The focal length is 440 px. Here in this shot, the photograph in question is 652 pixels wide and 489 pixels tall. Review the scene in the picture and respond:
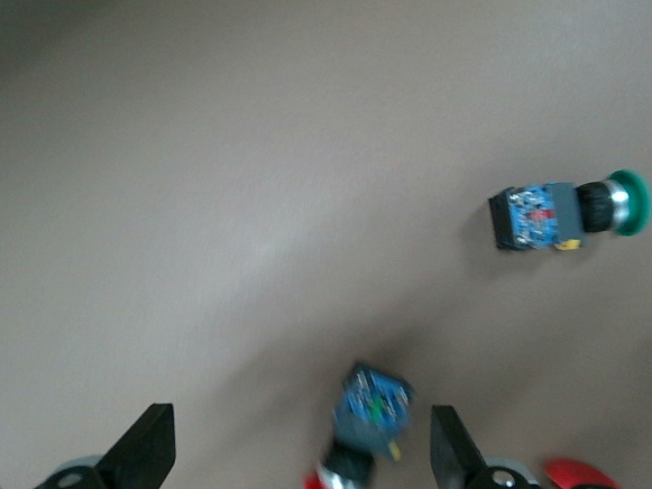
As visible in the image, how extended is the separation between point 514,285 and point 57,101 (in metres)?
0.302

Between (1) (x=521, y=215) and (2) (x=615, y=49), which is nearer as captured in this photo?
(1) (x=521, y=215)

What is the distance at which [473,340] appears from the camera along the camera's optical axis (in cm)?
26.7

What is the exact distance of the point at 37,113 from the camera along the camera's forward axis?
0.264 m

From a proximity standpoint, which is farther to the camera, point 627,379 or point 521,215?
point 627,379

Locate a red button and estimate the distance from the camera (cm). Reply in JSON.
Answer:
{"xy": [359, 441], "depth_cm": 23.4}

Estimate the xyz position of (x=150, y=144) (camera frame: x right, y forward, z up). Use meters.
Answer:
(-0.106, 0.265, 0.061)

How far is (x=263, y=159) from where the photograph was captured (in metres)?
0.267

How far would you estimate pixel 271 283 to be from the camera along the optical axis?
0.867 ft

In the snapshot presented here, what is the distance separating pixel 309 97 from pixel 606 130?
19.1 cm

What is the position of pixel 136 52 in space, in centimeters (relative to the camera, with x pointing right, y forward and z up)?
(-11.6, 26.7, 11.8)

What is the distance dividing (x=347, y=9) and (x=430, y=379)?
0.236 meters

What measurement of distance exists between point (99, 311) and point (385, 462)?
0.196 meters

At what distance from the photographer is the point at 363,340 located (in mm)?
265

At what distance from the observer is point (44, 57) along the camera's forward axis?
0.870ft

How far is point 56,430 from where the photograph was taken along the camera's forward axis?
257mm

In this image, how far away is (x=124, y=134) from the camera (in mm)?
265
